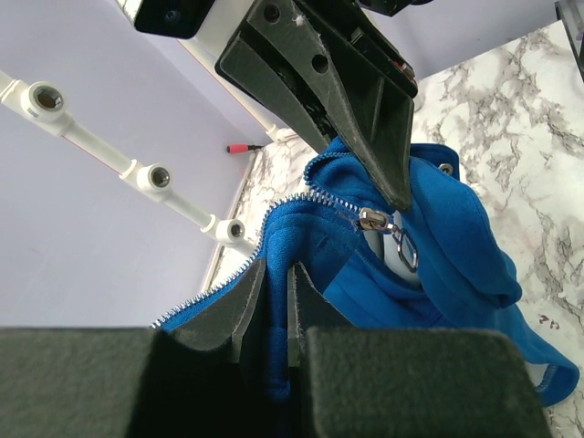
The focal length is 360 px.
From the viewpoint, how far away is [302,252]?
14.5cm

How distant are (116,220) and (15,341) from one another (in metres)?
0.739

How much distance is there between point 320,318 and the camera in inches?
3.38

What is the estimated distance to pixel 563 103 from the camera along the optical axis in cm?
50.8

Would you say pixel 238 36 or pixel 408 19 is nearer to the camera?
pixel 238 36

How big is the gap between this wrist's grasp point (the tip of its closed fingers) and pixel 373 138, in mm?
83

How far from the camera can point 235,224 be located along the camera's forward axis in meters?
0.580

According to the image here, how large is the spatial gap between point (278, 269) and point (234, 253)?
0.693 meters

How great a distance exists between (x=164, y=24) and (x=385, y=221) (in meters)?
0.154

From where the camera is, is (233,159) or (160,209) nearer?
(160,209)

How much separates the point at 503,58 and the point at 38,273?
0.878 metres

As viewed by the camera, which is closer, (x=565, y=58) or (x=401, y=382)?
(x=401, y=382)

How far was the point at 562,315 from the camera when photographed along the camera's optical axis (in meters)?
0.374

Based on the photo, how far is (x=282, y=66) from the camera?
18.9 cm

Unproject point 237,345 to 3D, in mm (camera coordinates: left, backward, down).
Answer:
(10, -64, 22)

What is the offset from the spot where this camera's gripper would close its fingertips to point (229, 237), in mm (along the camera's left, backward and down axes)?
(98, -423, 4)

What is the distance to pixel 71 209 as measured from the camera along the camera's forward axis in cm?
63.8

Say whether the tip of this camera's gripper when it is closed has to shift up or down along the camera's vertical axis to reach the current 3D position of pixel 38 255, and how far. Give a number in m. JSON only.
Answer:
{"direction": "down", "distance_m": 0.035}

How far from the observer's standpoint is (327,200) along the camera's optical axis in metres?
0.154

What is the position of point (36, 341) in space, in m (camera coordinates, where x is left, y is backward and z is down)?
(0.025, -0.034, 0.011)

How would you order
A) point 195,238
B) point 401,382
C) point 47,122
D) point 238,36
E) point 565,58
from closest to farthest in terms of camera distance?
point 401,382
point 238,36
point 47,122
point 565,58
point 195,238

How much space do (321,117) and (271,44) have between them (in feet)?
0.144

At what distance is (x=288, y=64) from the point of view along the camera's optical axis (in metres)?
0.188

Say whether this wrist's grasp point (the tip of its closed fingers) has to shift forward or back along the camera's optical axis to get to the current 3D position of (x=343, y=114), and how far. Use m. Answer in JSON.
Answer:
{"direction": "forward", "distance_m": 0.023}

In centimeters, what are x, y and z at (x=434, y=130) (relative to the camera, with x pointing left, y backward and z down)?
(-25.0, -63.7, -16.5)

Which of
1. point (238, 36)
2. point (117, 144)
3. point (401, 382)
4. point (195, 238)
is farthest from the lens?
point (195, 238)

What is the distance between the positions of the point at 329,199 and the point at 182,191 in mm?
739
